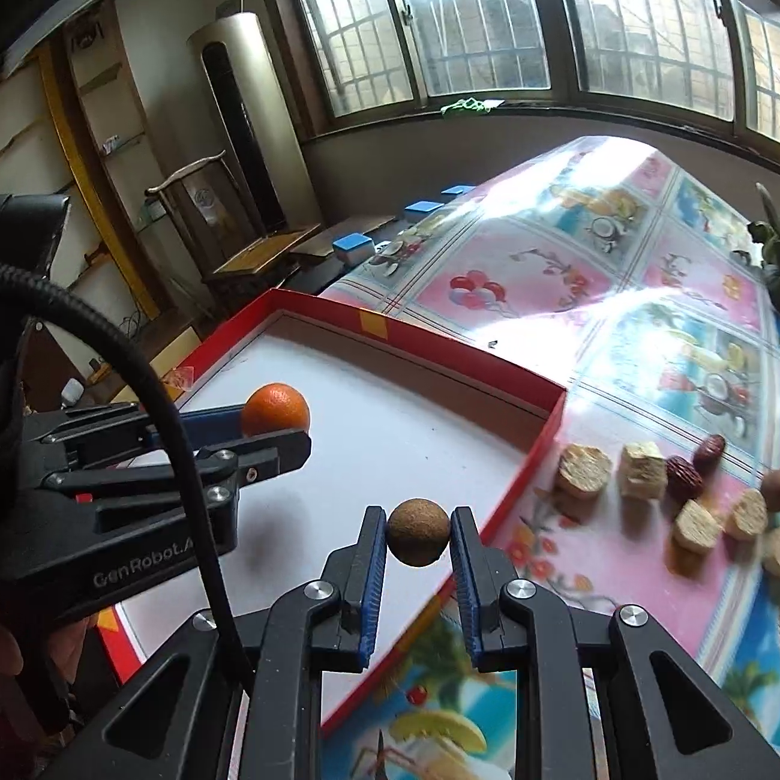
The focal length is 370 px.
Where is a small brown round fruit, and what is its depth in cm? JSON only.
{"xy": [416, 529], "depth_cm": 11.4}
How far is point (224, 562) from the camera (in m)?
0.175
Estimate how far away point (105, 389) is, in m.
1.295
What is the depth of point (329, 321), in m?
0.277
